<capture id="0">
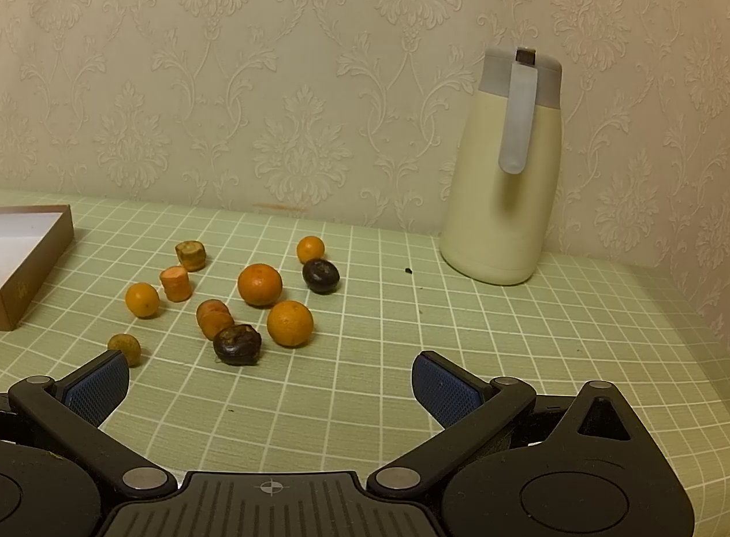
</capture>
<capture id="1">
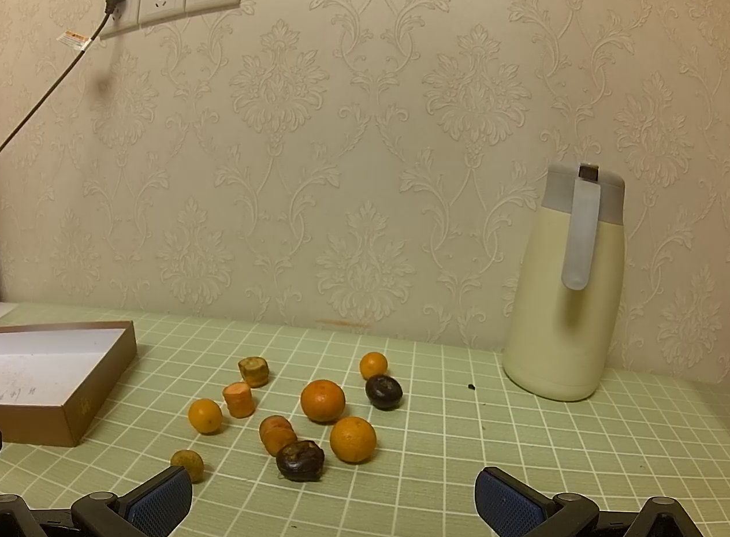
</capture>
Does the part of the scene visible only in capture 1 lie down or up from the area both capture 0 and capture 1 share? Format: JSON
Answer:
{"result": "up"}
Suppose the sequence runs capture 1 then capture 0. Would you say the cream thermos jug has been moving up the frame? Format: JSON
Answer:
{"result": "yes"}
